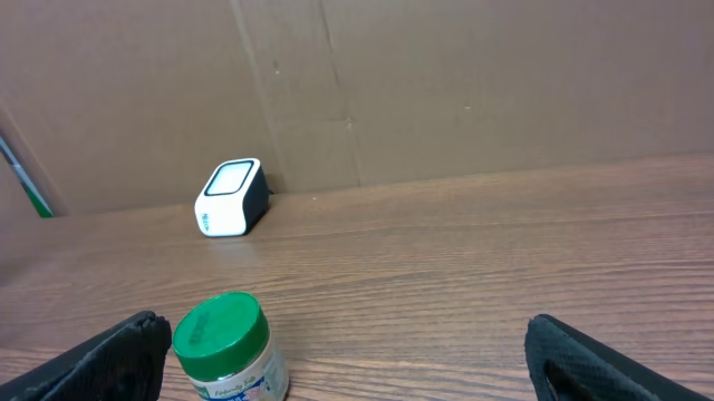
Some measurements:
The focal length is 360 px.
Measured in 3D, the distance from the spot at (557, 377) to the spot at (440, 119) is 532 mm.
Measured in 3D, the distance from the spot at (610, 88) to the spot at (367, 69) is 350 mm.
Measured in 3D, the distance from the spot at (570, 319) to the spot at (557, 272) is 63 mm.
Comparing how far the spot at (557, 377) and the spot at (570, 319) are from the camera, the farther is the spot at (570, 319).
